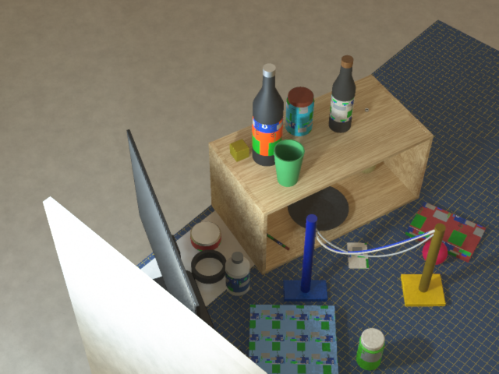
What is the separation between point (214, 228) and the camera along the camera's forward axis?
2.341 meters

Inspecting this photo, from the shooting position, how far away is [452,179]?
2509 mm

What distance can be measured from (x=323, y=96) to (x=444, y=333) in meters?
0.712

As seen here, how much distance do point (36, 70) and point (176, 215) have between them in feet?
3.751

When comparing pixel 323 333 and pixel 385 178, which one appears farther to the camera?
pixel 385 178

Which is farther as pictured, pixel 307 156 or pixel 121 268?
pixel 307 156

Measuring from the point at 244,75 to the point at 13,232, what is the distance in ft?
4.357

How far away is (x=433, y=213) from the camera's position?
2.409 metres

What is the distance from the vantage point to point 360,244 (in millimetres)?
2353

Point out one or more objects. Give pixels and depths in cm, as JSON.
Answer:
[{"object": "book", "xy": [456, 233], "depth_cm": 236.4}]

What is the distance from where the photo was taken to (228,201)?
2289mm

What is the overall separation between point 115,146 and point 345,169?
180.0 cm

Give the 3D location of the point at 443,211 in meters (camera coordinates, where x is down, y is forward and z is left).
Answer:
(0.069, 2.415, -0.547)

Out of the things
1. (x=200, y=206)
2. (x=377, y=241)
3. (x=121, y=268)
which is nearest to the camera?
(x=121, y=268)

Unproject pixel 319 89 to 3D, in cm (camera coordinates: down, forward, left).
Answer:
(-45.9, 401.6, -32.8)

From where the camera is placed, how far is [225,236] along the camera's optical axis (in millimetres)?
2368

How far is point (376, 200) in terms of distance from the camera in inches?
96.18

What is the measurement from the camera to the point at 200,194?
11.790ft
